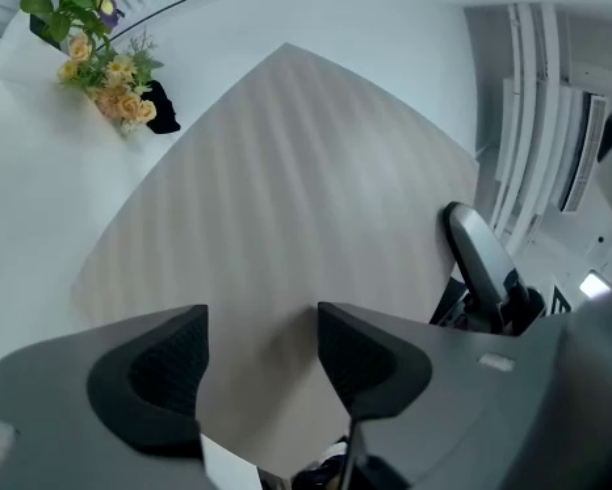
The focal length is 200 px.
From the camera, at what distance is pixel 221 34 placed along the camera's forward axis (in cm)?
36.1

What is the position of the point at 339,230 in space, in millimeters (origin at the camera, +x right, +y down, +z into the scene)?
(19, -8, 115)

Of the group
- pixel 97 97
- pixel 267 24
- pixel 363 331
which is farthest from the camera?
pixel 267 24

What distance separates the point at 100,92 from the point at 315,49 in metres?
0.699

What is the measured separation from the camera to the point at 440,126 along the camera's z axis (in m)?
0.988

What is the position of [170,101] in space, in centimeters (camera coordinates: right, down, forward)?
(-41.1, -43.2, 41.6)

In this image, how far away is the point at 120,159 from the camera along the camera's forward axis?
8.72 inches

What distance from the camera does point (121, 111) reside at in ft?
0.624

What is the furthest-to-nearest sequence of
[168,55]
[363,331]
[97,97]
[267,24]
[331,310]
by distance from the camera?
[267,24] → [168,55] → [97,97] → [331,310] → [363,331]

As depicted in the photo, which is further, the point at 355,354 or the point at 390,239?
the point at 390,239

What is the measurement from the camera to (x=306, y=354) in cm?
11.0

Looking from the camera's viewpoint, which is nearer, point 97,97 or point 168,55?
point 97,97

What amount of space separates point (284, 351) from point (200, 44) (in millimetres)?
769

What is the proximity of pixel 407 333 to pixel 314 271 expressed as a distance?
0.184ft

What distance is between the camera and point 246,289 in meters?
0.106

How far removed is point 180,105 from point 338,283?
2.339ft

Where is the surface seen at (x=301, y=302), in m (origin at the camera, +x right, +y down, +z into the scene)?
(-0.002, 0.032, 0.110)

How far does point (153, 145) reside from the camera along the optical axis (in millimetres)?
368

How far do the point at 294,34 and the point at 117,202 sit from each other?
749 mm

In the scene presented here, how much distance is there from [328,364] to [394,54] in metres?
1.104

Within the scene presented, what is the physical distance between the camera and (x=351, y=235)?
11.6 cm

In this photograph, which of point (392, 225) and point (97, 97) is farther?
point (97, 97)

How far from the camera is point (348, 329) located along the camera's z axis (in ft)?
0.274
